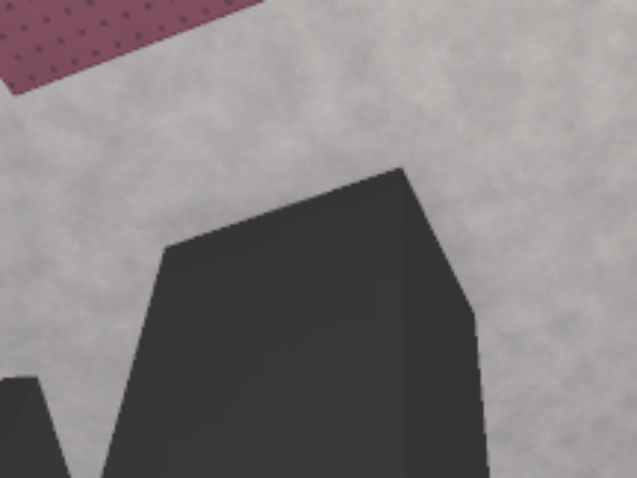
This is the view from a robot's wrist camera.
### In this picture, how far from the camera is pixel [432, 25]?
Around 1.29 m.

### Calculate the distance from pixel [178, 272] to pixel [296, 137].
Around 0.25 m.

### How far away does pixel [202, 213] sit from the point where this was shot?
Around 1.49 m.

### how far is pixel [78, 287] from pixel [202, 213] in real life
Around 0.24 m.

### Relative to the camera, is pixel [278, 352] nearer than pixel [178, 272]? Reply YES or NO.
YES.

